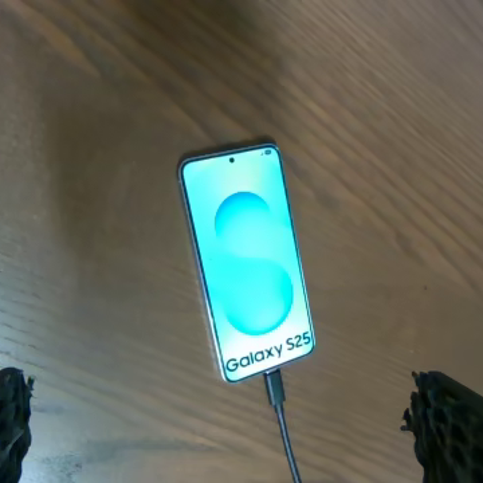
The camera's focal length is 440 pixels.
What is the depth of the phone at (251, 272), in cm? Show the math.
Physical span ≈ 14.5 cm
Edge pixels: (226, 150), (271, 368)
Apparent span = √((271 − 226)² + (368 − 150)²) = 223 px
Depth = focal length × physical span / apparent span = 440 × 14.5 / 223 = 28.6 cm
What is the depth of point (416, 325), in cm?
34.9
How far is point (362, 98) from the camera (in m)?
0.32
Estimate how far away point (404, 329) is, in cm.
34.5
